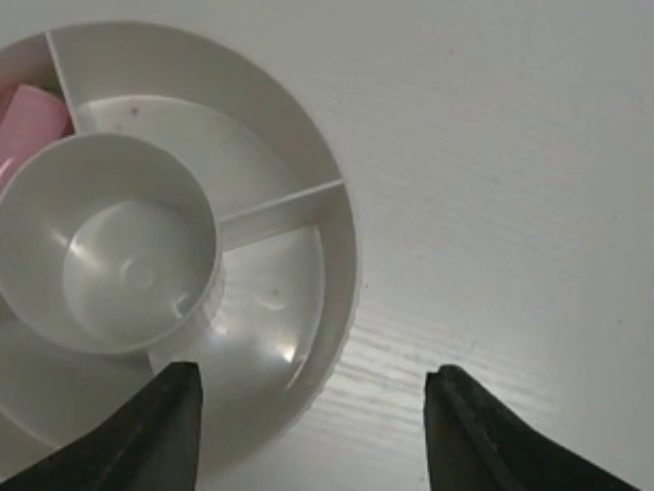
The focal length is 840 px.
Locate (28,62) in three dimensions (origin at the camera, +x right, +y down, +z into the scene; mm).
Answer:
(-94, -58, 263)

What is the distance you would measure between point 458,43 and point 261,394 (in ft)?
0.582

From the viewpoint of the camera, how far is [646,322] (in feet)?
1.201

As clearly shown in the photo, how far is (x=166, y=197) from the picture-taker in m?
0.240

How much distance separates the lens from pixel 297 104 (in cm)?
26.4

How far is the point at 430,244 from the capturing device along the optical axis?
1.179 ft

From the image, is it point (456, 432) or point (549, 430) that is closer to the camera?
point (456, 432)

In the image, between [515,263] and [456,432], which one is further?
[515,263]

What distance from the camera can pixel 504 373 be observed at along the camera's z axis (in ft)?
1.165

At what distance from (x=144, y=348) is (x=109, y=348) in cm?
1.0

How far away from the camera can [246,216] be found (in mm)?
268

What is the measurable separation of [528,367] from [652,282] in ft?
0.229

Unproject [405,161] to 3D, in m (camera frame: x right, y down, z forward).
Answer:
(0.034, -0.036, 0.363)

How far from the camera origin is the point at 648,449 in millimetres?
358

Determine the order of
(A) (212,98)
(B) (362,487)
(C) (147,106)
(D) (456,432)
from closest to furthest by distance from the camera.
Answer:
(D) (456,432) → (A) (212,98) → (C) (147,106) → (B) (362,487)

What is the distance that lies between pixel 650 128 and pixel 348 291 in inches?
7.77

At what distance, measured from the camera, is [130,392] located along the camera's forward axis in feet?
1.041

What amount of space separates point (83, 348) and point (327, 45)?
196mm

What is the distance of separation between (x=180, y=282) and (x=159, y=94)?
0.085 metres

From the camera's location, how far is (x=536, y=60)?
1.238 ft

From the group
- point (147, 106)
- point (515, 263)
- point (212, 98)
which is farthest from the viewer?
point (515, 263)

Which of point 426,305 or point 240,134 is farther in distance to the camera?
point 426,305

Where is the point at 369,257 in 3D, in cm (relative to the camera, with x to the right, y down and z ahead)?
(1.8, 0.5, 35.5)
